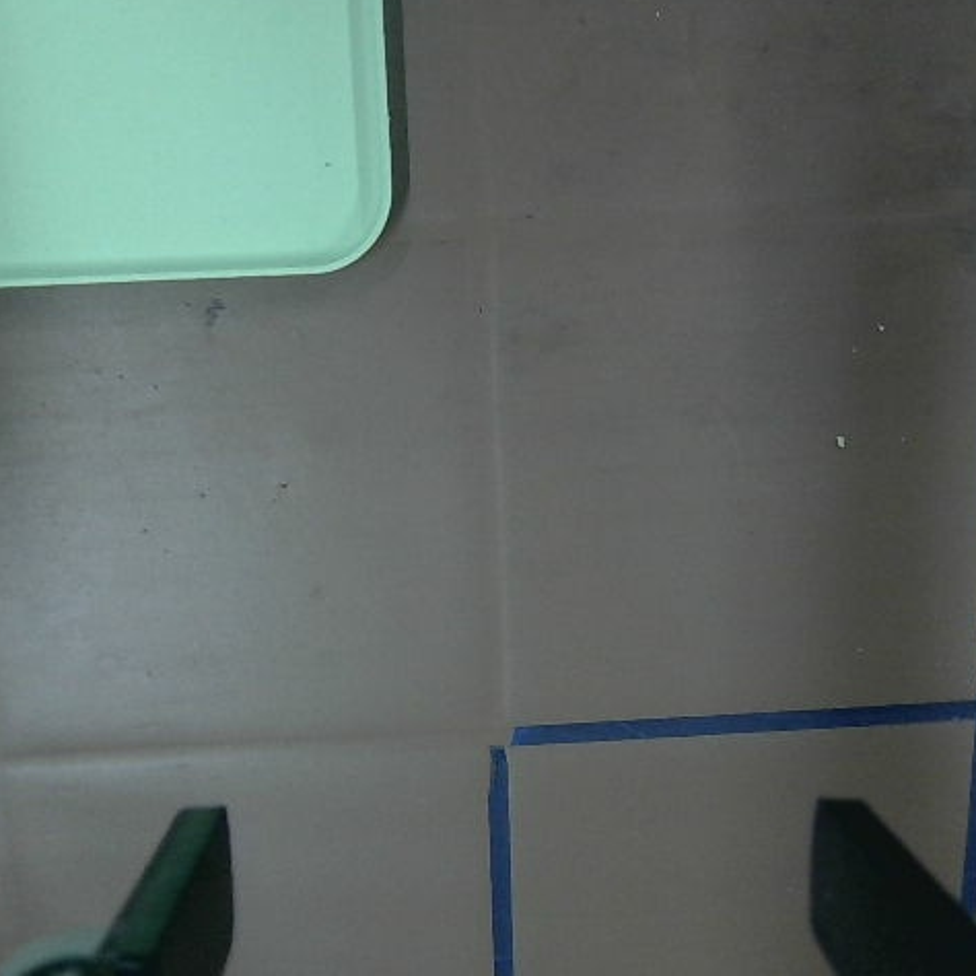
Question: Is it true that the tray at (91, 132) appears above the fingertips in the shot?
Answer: yes

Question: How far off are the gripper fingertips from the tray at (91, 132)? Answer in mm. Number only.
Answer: 346

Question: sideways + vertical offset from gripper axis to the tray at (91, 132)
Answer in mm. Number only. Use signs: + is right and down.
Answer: [-160, -178]

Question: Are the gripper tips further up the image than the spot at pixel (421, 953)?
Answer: yes

